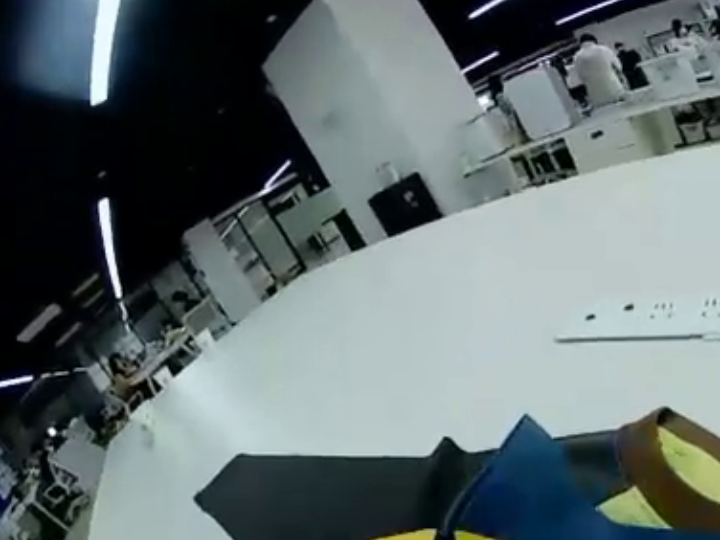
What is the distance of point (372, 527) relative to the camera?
0.214m

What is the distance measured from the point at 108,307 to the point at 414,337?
22.206 ft

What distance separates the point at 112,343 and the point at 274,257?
306.7cm

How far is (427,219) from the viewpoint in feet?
8.645

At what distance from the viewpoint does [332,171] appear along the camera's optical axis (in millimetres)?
3278

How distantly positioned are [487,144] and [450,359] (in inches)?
88.63

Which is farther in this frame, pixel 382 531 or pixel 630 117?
pixel 630 117

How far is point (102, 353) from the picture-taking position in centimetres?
552.4

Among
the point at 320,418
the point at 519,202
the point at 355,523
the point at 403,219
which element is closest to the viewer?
the point at 355,523

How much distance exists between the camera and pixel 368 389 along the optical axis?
0.401m

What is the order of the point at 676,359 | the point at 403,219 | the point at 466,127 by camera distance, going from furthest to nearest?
the point at 403,219, the point at 466,127, the point at 676,359

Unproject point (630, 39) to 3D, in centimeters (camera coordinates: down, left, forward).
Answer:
(-381.4, -376.3, 441.9)

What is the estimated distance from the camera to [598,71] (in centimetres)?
303.0

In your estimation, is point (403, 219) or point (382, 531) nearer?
point (382, 531)

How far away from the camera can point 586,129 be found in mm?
1780

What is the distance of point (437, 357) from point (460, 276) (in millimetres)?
213

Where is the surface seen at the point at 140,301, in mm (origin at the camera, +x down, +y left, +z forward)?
(358, 3756, 6150)

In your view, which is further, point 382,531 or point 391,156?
point 391,156

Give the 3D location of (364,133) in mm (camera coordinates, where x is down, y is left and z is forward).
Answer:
(-1006, -4, 2852)

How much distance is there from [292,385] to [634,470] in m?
0.481

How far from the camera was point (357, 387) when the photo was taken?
16.59 inches

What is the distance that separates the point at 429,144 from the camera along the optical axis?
8.840ft

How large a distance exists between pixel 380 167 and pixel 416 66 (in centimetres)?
87.3
